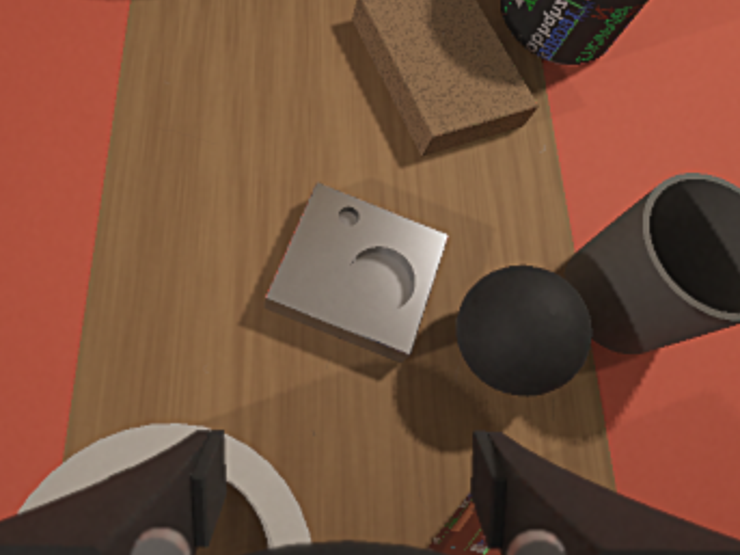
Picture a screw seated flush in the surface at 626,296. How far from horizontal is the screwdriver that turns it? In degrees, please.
2
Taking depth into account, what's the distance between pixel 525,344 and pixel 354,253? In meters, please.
0.085
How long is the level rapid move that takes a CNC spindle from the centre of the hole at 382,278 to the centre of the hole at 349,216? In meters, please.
0.034
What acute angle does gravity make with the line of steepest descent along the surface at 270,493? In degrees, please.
90
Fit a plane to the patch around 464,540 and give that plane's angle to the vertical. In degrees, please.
0
